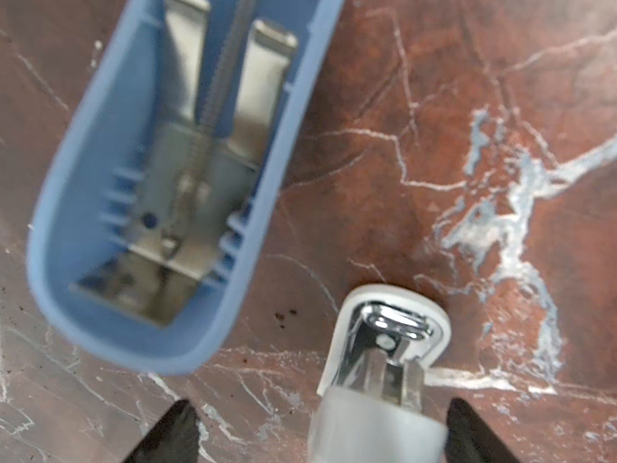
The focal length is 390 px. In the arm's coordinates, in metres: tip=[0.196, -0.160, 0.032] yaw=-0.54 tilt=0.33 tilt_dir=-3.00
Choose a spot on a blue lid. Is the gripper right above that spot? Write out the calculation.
Blue lid: pixel (79, 214)
Spot straight below the gripper: (335, 348)
Gap right in the image ~ -0.031 m
Gap up in the image ~ 0.064 m
Image right, in the arm's axes = (cos(yaw), sin(yaw)) = (cos(-0.54), sin(-0.54)) = (0.858, -0.514)
Image up, in the arm's axes = (-sin(yaw), cos(yaw)) = (0.514, 0.858)
Move = gap right * image right + gap up * image up = -0.031 * (0.858, -0.514) + 0.064 * (0.514, 0.858) = (0.006, 0.071) m
New position = tip + move = (0.196, -0.160) + (0.006, 0.071) = (0.202, -0.089) m
Length of the move = sqrt(0.006**2 + 0.071**2) = 0.071 m
Lined up (within 0.02 m)? 0.071 >= 0.02, so no
